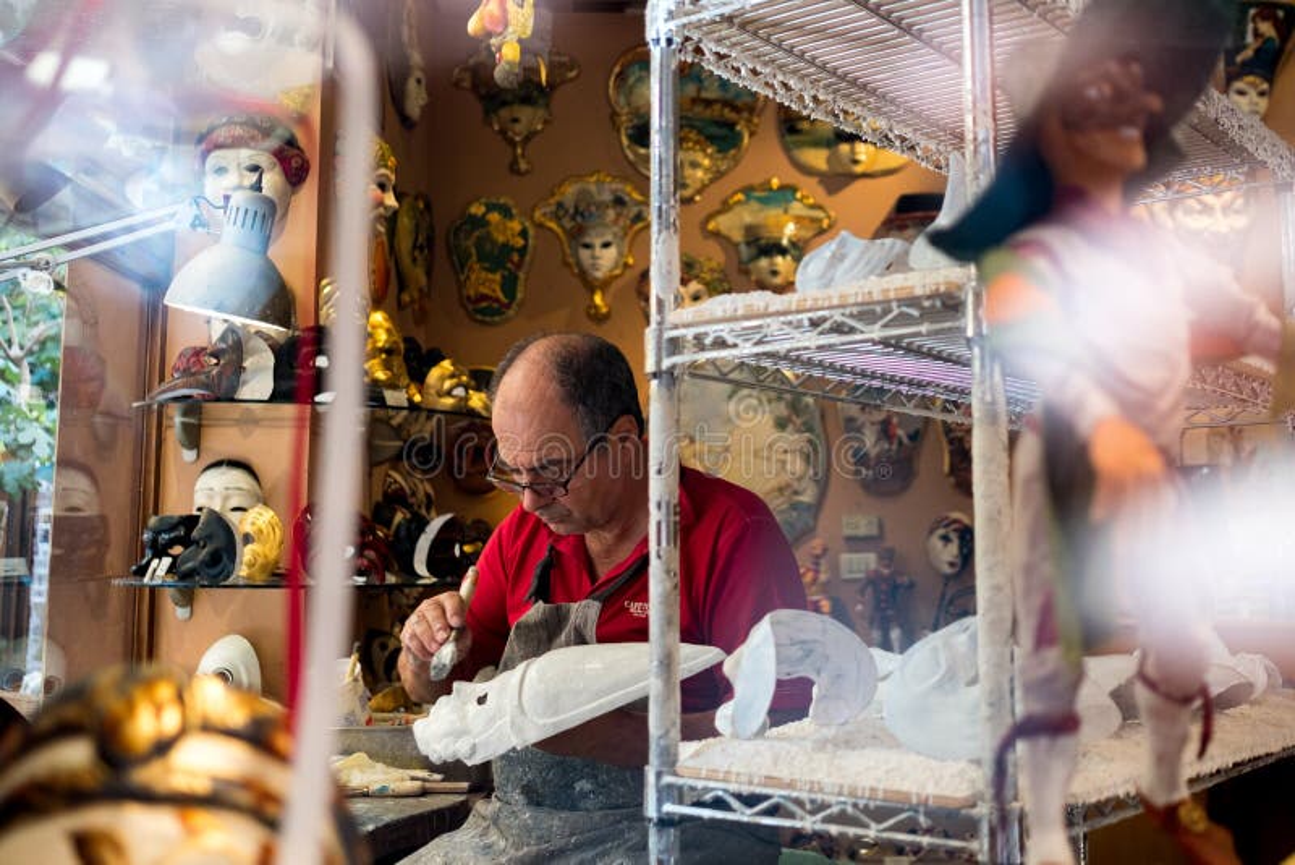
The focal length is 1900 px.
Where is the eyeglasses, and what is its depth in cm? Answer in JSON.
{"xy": [547, 485], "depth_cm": 198.1}
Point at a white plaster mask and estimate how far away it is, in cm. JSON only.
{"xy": [541, 698], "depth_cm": 172.2}
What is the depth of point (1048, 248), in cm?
144.9
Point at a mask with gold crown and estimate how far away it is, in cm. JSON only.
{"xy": [769, 230], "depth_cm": 351.0}
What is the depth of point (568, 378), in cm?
201.0
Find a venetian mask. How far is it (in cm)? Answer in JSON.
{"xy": [698, 120], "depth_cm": 354.9}
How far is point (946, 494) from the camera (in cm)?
341.3
